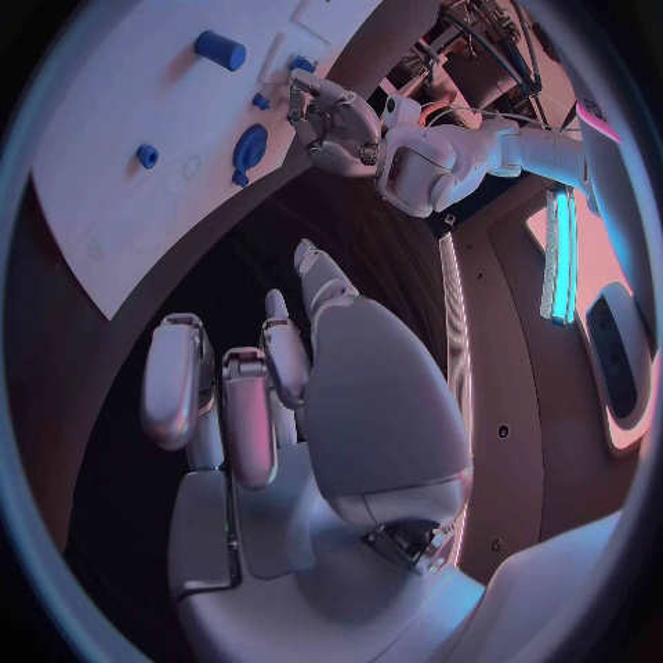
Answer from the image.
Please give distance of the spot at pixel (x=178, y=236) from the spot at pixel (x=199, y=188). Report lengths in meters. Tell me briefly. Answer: 0.058 metres or so.
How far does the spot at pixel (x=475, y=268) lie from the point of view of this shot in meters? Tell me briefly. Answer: That's 1.726 metres.
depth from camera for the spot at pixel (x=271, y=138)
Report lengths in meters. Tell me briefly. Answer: It's about 0.232 metres away.
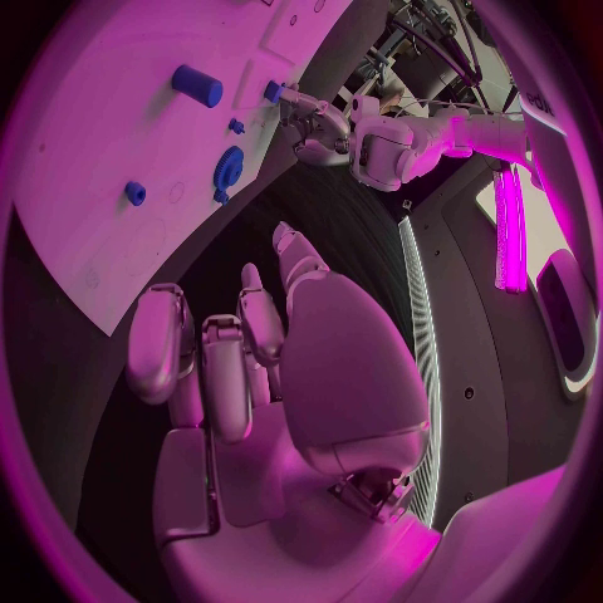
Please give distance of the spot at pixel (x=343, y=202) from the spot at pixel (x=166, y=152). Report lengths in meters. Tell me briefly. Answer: 1.626 metres or so.
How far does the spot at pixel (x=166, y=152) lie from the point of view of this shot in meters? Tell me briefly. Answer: That's 0.100 metres.
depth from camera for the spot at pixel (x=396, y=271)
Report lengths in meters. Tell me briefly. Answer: It's about 1.611 metres away.
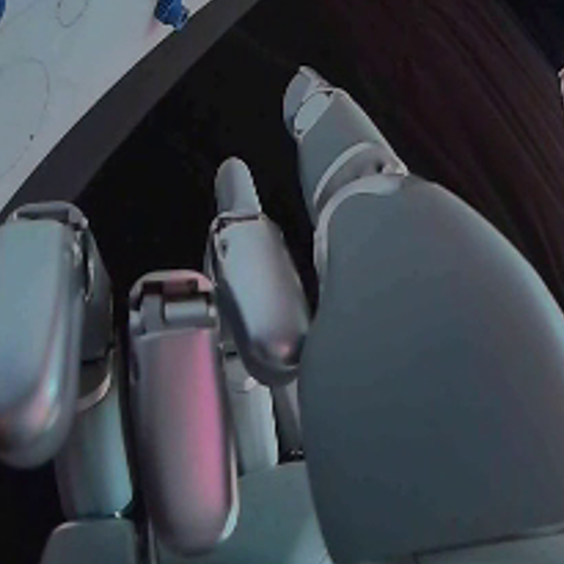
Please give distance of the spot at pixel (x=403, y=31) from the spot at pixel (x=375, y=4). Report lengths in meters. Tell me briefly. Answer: 0.128 metres or so.
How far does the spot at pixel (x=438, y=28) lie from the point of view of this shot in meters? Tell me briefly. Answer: That's 1.307 metres.
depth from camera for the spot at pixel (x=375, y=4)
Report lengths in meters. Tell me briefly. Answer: It's about 1.115 metres away.
